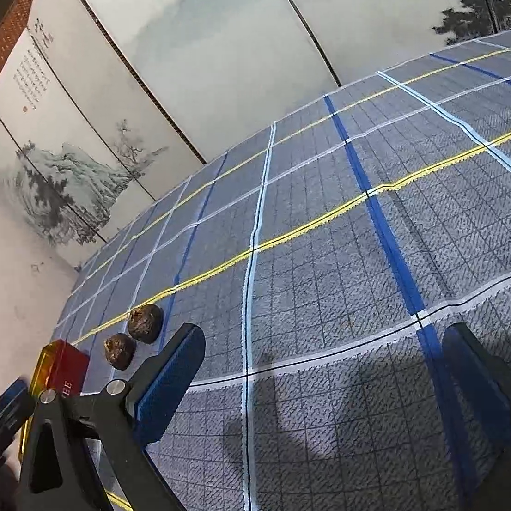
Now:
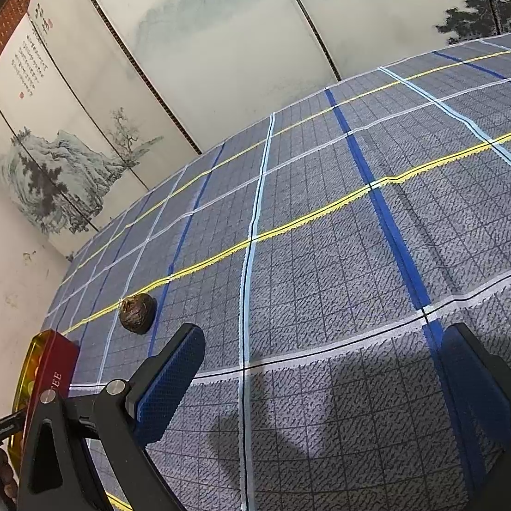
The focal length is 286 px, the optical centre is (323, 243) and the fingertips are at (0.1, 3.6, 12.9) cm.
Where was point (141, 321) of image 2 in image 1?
[148, 331]
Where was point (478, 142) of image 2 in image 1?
[474, 146]
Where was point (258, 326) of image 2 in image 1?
[260, 334]
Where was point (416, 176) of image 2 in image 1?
[412, 183]
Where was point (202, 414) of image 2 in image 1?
[207, 419]
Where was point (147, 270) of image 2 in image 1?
[154, 281]
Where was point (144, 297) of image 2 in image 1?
[151, 307]
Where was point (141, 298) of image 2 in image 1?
[148, 308]
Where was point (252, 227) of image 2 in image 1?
[253, 237]
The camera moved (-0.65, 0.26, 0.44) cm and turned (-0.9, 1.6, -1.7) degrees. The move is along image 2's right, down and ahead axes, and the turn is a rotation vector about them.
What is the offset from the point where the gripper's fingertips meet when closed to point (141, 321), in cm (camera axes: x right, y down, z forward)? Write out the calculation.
Match in image 1: (148, 331)
Lens distortion: too large to triangulate
Depth by eye ~ 20.9 cm
Right of the camera ~ -16.2 cm
Down from the camera ~ 7.0 cm
Offset = (right, down, depth) - fingertips = (-16.2, 7.0, 20.9) - (0.1, 3.6, 12.9) = (-16.3, 3.4, 8.0) cm
Would the fingertips close on that exact spot? no
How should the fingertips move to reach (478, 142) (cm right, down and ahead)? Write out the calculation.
Match in image 1: (474, 146)
Lens distortion: too large to triangulate
Depth by eye ~ 19.0 cm
Right of the camera ~ 12.2 cm
Down from the camera ~ -7.9 cm
Offset = (right, down, depth) - fingertips = (12.2, -7.9, 19.0) - (0.1, 3.6, 12.9) = (12.1, -11.5, 6.1) cm
Would the fingertips close on that exact spot? no
